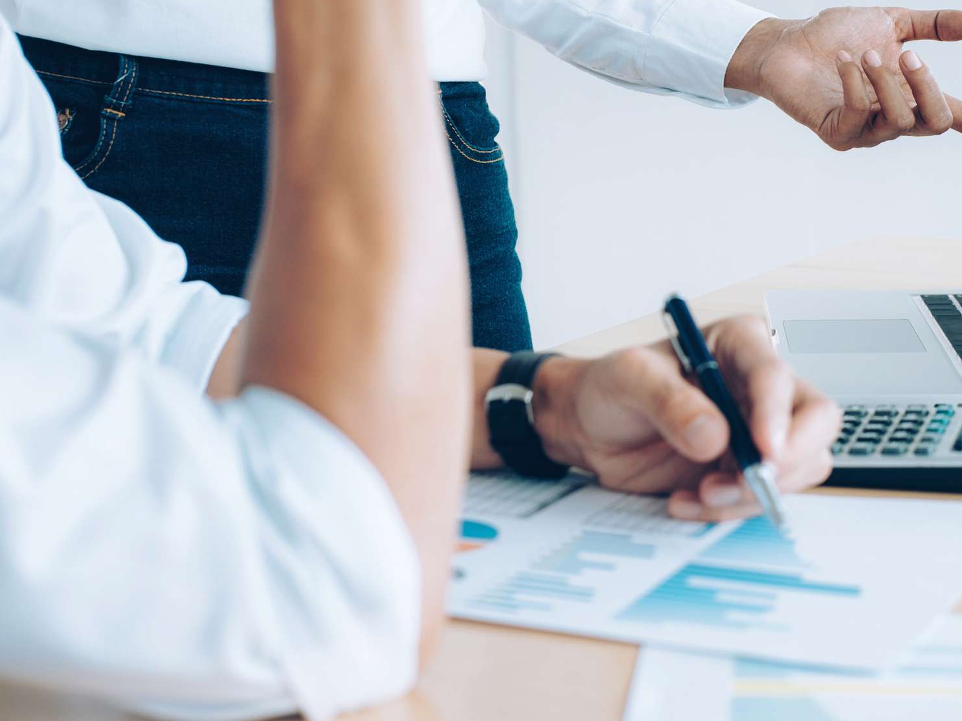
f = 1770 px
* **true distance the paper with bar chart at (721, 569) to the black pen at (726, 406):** 7.9 cm
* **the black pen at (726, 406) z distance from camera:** 80.2 cm
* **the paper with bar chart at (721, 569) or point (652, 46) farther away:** Point (652, 46)
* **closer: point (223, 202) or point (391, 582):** Point (391, 582)
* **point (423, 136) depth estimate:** 69.2 cm
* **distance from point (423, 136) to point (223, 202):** 53.4 cm
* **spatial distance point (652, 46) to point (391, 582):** 77.8 cm
